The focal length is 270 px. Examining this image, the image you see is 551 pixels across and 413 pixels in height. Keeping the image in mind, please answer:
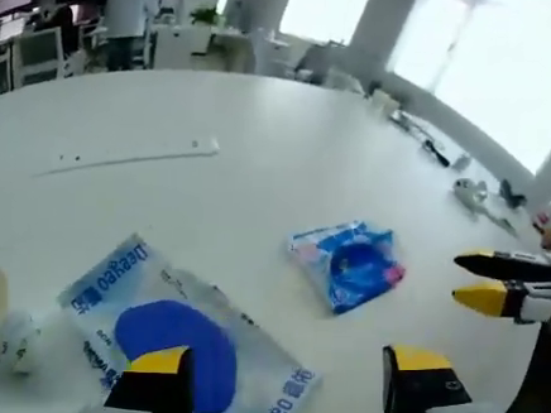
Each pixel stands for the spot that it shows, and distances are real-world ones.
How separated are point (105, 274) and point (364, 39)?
300.1 centimetres

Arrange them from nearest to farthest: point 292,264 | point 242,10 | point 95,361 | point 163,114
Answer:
point 95,361
point 292,264
point 163,114
point 242,10

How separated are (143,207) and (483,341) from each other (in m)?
0.50

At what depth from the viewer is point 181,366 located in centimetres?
8.4

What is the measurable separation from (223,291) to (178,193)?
0.15m

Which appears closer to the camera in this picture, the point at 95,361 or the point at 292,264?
the point at 95,361

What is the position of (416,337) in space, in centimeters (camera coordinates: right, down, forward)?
(16.4, 14.7, 25.1)

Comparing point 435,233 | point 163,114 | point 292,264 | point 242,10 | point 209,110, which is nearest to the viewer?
point 292,264

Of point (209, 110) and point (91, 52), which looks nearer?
point (209, 110)

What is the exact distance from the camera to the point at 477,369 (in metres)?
0.23

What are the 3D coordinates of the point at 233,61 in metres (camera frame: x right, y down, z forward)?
(-0.569, -1.988, 3.242)

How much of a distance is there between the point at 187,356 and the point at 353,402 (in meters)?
0.17

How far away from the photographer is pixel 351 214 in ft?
1.32

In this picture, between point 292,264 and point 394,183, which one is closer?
point 292,264

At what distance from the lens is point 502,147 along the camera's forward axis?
57.53 inches

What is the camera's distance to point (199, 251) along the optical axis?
10.64 inches

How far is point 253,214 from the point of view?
338 millimetres

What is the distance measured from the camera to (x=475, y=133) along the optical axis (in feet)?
5.37

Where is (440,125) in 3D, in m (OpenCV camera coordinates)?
(1.357, -0.713, 1.866)

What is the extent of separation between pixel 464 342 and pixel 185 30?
3085mm

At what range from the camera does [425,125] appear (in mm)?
1323

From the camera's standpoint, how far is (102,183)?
0.31 metres

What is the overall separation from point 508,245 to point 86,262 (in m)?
0.91
